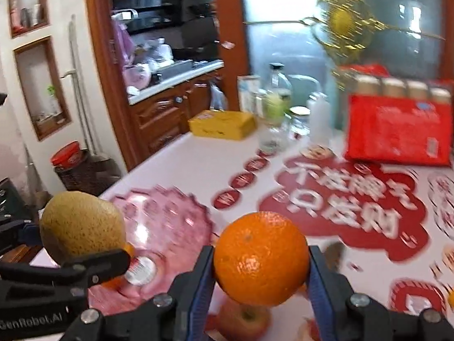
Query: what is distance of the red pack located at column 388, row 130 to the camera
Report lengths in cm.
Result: 50.9 centimetres
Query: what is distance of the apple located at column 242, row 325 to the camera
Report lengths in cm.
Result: 24.0 centimetres
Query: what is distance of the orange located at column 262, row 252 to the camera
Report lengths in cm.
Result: 9.5 centimetres
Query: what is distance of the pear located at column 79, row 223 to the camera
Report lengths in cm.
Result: 12.8 centimetres
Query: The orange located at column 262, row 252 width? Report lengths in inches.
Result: 1.6 inches
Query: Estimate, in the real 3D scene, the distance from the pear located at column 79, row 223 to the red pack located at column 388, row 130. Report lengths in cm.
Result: 57.6 centimetres
